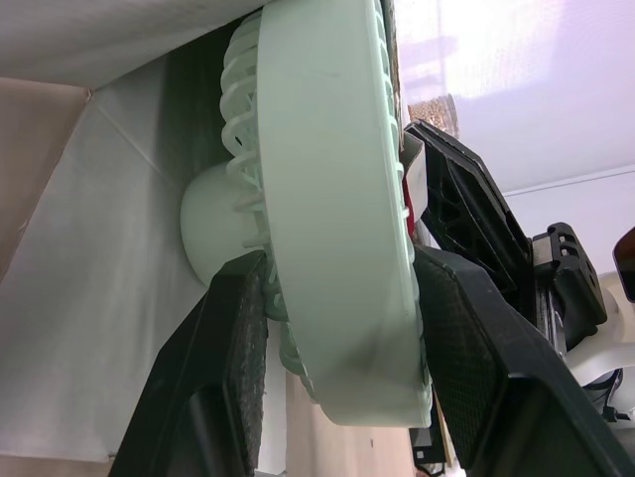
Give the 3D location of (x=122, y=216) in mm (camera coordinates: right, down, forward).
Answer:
(-53, -6, 104)

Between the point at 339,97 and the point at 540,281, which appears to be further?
the point at 540,281

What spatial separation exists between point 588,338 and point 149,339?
16.1 cm

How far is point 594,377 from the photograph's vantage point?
0.15 meters

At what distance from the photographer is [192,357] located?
0.06 meters

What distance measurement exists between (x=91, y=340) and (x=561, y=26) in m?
0.95

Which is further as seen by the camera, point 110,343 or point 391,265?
point 110,343

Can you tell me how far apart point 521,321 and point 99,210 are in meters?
0.10

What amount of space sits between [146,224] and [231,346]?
66mm

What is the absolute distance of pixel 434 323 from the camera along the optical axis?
7.6 cm

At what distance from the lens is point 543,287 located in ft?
0.49

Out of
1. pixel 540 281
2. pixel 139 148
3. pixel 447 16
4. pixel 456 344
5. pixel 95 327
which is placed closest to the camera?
pixel 456 344

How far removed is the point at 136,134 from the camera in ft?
0.37

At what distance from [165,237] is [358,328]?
0.07 m

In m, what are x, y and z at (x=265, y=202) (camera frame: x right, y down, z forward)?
(-0.011, -0.007, 0.075)

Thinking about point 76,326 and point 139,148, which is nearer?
point 76,326

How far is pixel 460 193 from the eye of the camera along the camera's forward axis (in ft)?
0.47

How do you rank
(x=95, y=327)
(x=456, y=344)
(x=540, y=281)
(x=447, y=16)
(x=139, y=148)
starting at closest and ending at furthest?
(x=456, y=344) < (x=95, y=327) < (x=139, y=148) < (x=540, y=281) < (x=447, y=16)

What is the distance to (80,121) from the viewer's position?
0.315 ft

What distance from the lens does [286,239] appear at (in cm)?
7.5

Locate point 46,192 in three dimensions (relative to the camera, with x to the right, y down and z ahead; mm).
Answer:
(-61, -10, 85)

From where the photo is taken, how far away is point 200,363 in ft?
0.20

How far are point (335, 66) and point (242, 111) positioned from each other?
2.4 centimetres
